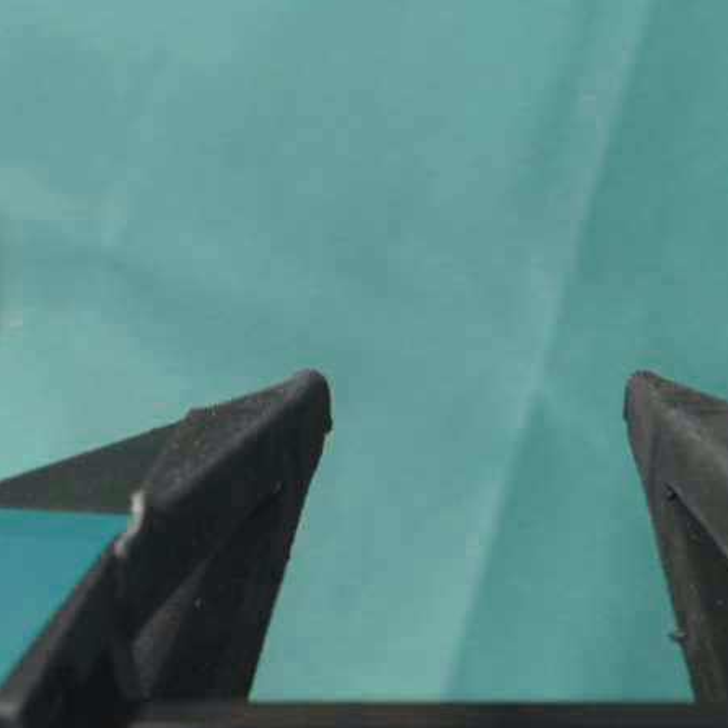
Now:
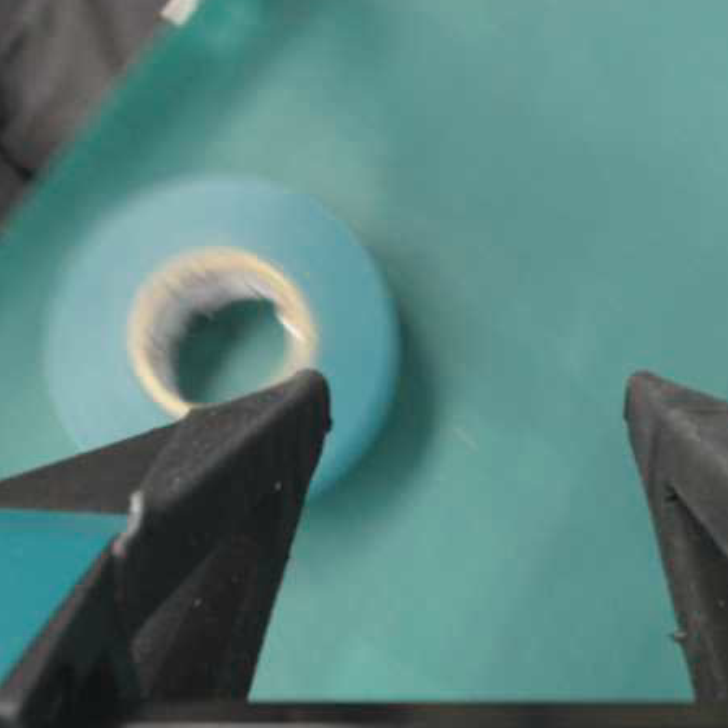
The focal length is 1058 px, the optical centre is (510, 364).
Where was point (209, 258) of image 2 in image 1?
out of view
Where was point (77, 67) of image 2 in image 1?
out of view
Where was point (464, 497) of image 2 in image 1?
[25, 374]
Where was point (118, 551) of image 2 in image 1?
on the gripper
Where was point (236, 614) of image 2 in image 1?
on the gripper
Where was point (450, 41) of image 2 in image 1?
out of view
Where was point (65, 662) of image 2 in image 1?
on the gripper
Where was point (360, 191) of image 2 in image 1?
out of view
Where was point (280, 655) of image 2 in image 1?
out of view
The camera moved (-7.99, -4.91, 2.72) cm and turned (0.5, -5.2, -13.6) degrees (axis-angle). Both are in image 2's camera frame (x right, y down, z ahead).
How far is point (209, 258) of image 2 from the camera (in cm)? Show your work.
Match in image 1: out of view, so can't triangulate
Estimated depth ≈ 22.7 cm
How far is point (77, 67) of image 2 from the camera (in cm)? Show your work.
Match in image 1: out of view, so can't triangulate
Estimated depth ≈ 54.3 cm
